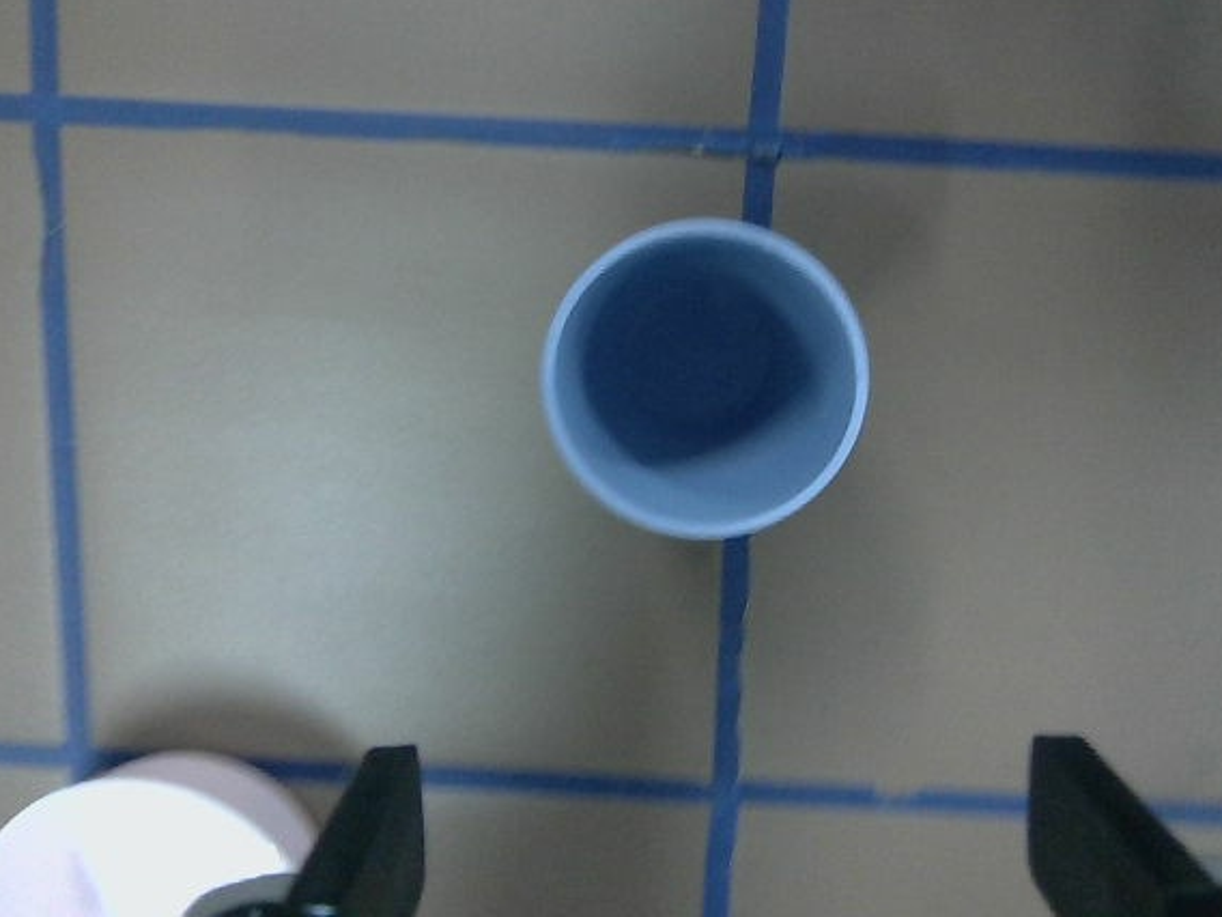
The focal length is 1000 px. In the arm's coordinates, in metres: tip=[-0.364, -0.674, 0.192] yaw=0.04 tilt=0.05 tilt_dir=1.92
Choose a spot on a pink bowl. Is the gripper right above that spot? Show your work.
Pink bowl: at (128, 849)
Spot straight below the gripper: (688, 530)
Gap right in the image ≈ -0.210 m
Gap up in the image ≈ -0.118 m
Image right, in the arm's axes = (cos(yaw), sin(yaw)) = (cos(0.04), sin(0.04)) = (0.999, 0.040)
Image up, in the arm's axes = (-sin(yaw), cos(yaw)) = (-0.040, 0.999)
Move = gap right × image right + gap up × image up = -0.210 × (0.999, 0.040) + (-0.118) × (-0.040, 0.999) = (-0.205, -0.126) m
Goal = tip + move = (-0.364, -0.674) + (-0.205, -0.126) = (-0.569, -0.800) m
Length of the move = √((-0.205)² + (-0.126)²) = 0.241 m
Lined up (within 0.02 m)? 0.241 ≥ 0.02, so no
